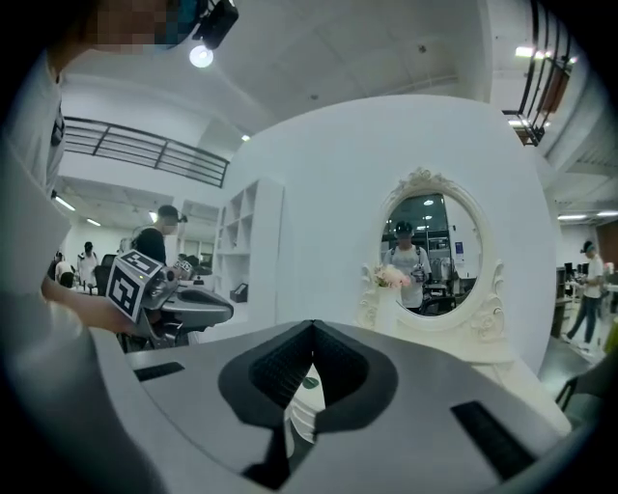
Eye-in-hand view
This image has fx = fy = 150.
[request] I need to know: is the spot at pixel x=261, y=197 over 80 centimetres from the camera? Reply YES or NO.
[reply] YES.
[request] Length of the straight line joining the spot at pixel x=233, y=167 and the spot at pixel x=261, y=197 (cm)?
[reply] 236.5 centimetres.
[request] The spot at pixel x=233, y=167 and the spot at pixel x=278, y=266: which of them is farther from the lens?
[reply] The spot at pixel x=233, y=167.
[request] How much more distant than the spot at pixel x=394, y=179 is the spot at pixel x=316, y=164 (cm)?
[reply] 38.3 centimetres.
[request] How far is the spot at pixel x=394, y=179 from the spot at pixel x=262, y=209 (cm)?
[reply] 93.4 centimetres.
